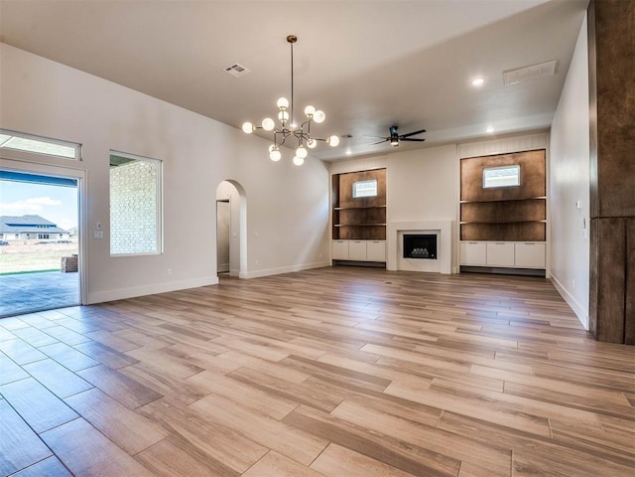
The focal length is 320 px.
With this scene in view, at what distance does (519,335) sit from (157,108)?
21.0 feet

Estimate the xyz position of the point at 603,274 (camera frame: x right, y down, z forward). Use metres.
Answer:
(2.79, 0.35, 3.09)

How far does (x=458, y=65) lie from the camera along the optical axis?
455cm

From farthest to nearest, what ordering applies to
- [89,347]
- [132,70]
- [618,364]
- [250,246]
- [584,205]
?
[250,246], [132,70], [584,205], [89,347], [618,364]

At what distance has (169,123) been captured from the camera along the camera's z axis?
5859 mm

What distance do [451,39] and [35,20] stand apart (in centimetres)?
487

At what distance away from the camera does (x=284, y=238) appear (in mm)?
8562

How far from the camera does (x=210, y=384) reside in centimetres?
224

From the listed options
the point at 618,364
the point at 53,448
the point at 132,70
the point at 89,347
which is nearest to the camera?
the point at 53,448

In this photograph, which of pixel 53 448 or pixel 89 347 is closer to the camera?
pixel 53 448

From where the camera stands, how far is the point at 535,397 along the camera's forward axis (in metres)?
2.03

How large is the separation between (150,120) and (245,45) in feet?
8.46

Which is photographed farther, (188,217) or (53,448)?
(188,217)

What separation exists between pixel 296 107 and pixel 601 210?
16.0 feet

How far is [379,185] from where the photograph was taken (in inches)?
389

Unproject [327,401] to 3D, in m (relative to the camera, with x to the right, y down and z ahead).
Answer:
(0.07, 1.02, 1.99)

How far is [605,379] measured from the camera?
2271 millimetres

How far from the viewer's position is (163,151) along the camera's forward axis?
5766 millimetres

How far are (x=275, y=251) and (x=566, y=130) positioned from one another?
6.33 metres

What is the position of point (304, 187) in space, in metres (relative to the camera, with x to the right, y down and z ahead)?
(-0.39, -1.49, 9.25)

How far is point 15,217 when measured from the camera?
4.54 metres

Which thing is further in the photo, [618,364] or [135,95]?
[135,95]

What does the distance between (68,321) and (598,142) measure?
6135mm
